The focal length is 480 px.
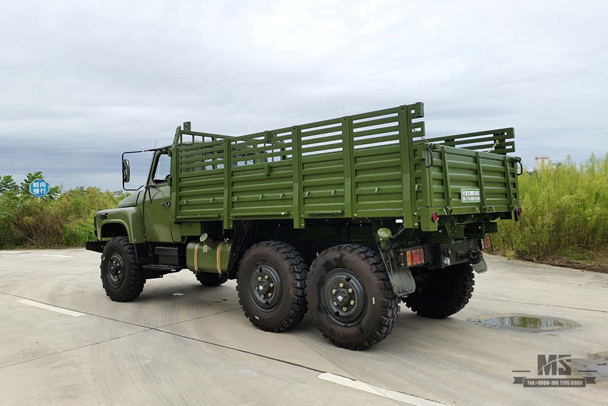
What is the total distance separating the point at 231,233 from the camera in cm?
689

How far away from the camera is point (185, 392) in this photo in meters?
4.00

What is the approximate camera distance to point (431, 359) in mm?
4785

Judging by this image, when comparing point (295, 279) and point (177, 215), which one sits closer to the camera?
point (295, 279)

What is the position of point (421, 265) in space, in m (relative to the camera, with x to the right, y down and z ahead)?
(1.35, 0.72, 5.47)

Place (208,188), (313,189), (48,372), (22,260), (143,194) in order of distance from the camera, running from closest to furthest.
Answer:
(48,372)
(313,189)
(208,188)
(143,194)
(22,260)

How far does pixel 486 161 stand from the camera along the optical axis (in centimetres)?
579

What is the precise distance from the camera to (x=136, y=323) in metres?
6.47

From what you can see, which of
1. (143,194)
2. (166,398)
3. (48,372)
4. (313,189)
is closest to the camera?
(166,398)

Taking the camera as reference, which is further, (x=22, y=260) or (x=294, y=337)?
(x=22, y=260)

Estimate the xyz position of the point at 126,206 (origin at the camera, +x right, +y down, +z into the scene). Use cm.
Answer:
(-310, 6, 827)

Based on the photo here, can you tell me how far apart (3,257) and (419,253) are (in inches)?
635

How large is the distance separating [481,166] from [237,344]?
11.5 ft

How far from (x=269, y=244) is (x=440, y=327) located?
2412 mm

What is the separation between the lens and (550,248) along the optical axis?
1106 cm

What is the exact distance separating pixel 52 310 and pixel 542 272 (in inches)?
359

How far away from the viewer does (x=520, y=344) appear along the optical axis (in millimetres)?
5199

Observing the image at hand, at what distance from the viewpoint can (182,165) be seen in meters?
7.07

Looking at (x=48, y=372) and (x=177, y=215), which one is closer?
(x=48, y=372)

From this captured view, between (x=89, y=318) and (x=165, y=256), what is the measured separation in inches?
58.3

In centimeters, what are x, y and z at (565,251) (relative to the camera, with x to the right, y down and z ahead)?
(602, 113, 1094)

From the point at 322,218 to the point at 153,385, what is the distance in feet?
8.38

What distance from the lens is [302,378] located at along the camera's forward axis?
4270 mm
